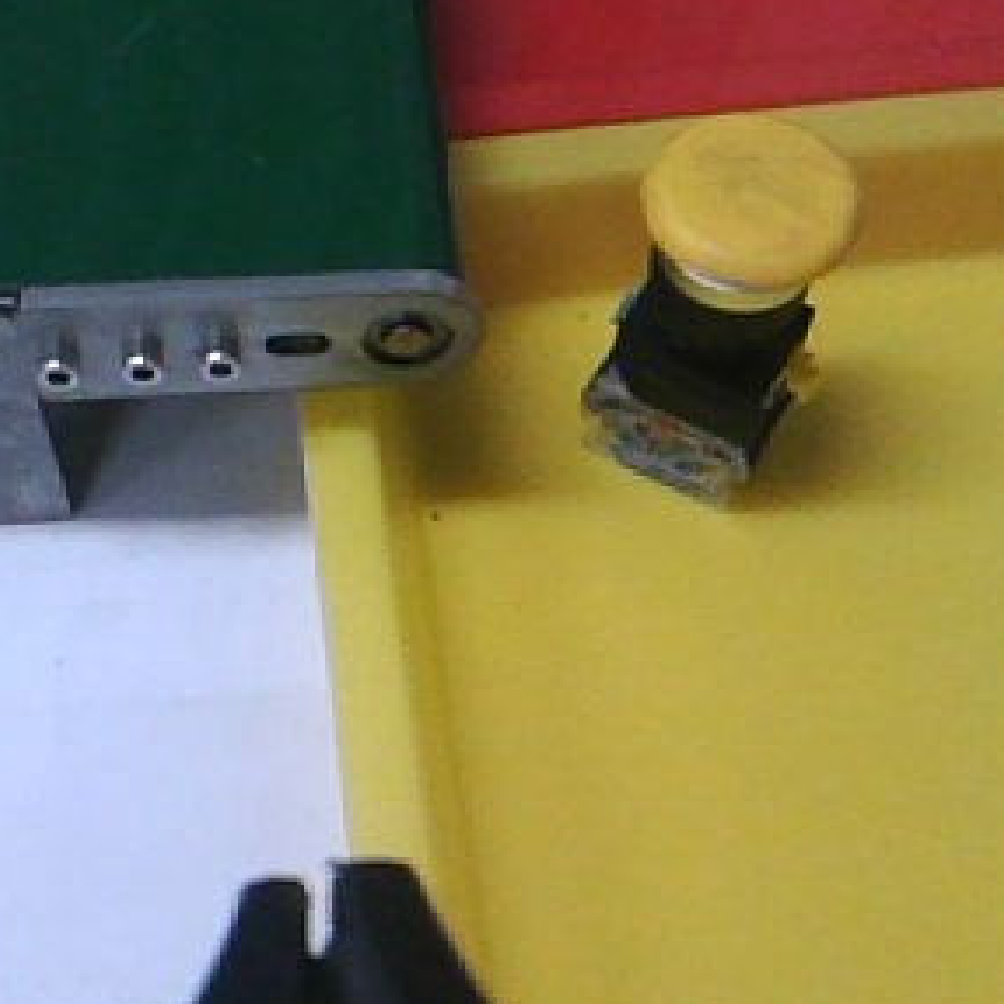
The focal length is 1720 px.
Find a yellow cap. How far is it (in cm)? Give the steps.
Location: (750, 201)
Edges: (678, 136), (817, 274)
Size in the image = sqrt((817 - 678)^2 + (274 - 136)^2) = 196 px
Real size: about 3.5 cm
Distance = focal length * real size / size in the image = 1720 * 3.5 / 196 = 30.7 cm
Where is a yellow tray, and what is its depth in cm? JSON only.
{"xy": [935, 830], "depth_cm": 31.6}
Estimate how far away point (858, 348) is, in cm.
37.3
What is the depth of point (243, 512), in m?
0.358
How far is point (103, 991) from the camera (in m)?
0.308
